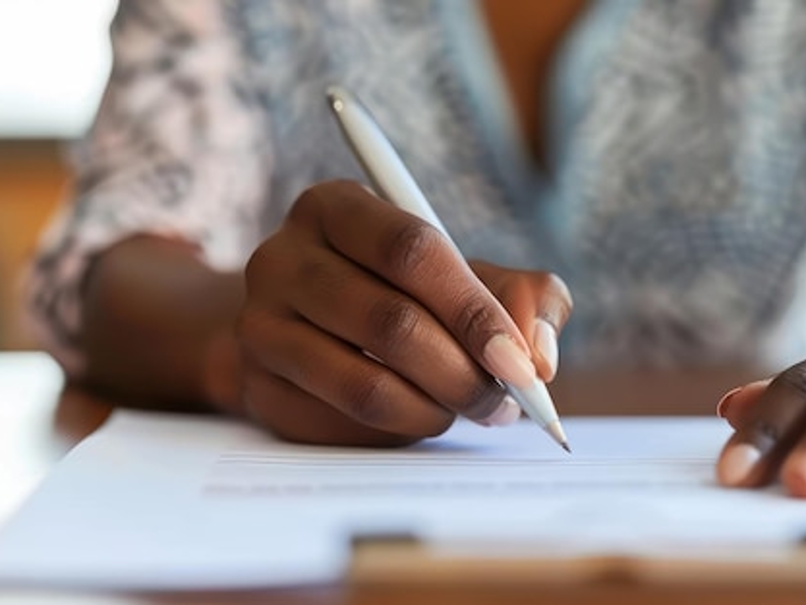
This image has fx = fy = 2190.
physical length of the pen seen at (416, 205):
5.2 inches
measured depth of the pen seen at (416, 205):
26.5 inches
